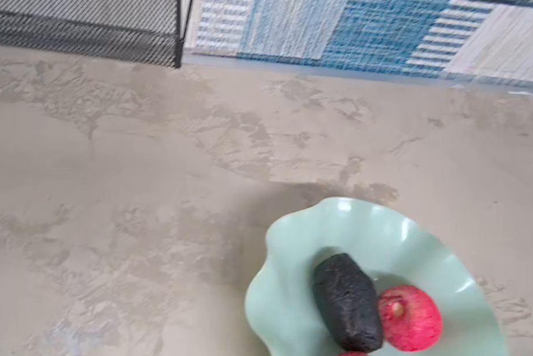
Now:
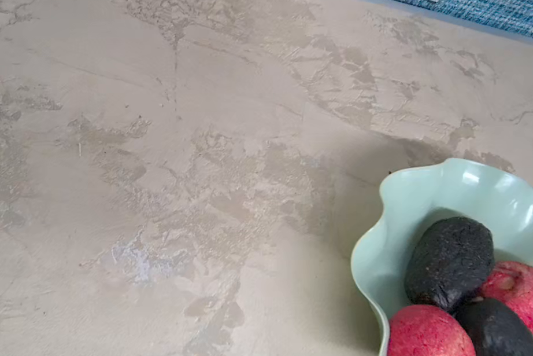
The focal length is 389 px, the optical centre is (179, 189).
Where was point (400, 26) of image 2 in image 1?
[288, 86]
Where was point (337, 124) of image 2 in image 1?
[241, 181]
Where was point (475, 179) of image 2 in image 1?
[349, 213]
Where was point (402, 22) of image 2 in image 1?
[289, 83]
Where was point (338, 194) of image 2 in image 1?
[246, 243]
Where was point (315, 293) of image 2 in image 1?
[233, 338]
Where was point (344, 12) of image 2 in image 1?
[239, 82]
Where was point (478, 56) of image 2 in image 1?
[359, 100]
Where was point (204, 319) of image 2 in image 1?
out of view
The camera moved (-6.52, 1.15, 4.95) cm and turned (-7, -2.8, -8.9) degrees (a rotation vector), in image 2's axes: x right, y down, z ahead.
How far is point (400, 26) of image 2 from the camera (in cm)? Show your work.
Match in image 1: (288, 86)
Lens distortion: small, but non-square pixels can throw off triangulation
Depth by eye ≈ 47.7 cm
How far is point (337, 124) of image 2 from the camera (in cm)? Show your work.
Match in image 1: (241, 181)
Lens distortion: small
Corrected for the turn = (241, 181) rotated by (7, 2.8, 8.9) degrees = (265, 144)
Shift in x = 265 - 337 = -72 px
Pixels from centre = 265 - 179 = 86 px
Depth = (focal length * move right - pixels from centre * move ahead) / shift = (389 * (-6.52) - 86 * 4.95) / (-72) = (-2536.28 - 425.7) / (-72) = -2961.98 / (-72) = 41.1 cm
